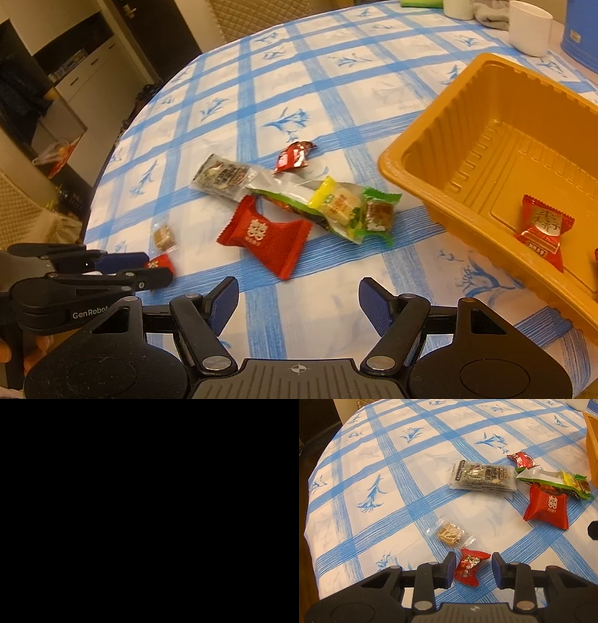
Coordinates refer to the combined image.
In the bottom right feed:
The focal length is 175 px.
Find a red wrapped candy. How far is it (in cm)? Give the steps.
Position in the image: (470, 568)
Endpoints: (467, 585), (476, 550)
Apparent size = sqrt((476 - 467)^2 + (585 - 550)^2) = 36 px
True size: about 3.6 cm
Distance = focal length * true size / apparent size = 175 * 3.6 / 36 = 17.5 cm
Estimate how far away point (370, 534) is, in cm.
18.9
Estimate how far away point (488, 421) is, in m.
0.335
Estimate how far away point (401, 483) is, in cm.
23.3
